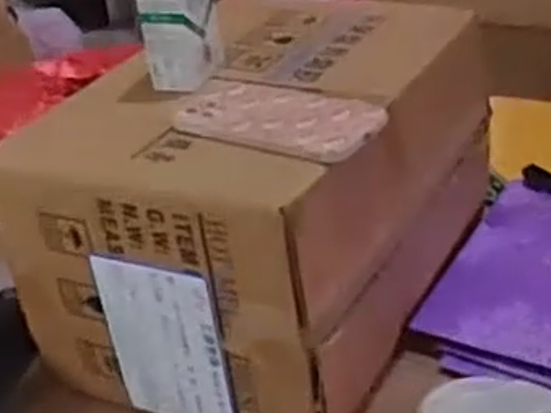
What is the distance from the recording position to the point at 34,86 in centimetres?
114.8

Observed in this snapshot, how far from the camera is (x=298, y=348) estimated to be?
0.681m

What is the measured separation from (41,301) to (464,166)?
1.279ft

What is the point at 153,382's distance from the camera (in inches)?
30.94

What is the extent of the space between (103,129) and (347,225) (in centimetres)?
20.8

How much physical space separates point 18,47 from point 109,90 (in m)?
1.252

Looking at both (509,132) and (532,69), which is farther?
(532,69)

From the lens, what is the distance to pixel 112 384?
0.814m

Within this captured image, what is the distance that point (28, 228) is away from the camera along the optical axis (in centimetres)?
74.6

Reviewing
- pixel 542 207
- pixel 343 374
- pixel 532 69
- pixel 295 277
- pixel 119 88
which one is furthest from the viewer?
pixel 532 69

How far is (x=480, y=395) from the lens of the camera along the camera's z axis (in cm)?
69.7

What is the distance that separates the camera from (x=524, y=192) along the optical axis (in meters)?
0.952

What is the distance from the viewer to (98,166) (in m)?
0.717

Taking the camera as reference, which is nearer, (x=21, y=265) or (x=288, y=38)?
(x=21, y=265)

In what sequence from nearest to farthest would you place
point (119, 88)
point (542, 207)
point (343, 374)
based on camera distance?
point (343, 374) < point (119, 88) < point (542, 207)

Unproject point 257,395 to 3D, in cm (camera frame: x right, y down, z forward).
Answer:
(-1.3, 14.0, 72.3)

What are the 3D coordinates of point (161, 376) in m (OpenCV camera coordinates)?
(-0.090, 0.134, 0.776)

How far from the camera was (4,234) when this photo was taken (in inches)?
30.02

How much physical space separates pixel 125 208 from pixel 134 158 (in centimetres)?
4.4

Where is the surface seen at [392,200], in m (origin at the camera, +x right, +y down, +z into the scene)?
(0.091, -0.004, 0.745)

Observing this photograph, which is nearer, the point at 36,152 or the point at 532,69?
the point at 36,152

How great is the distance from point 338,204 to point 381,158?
0.059 metres

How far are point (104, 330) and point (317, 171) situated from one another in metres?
0.237
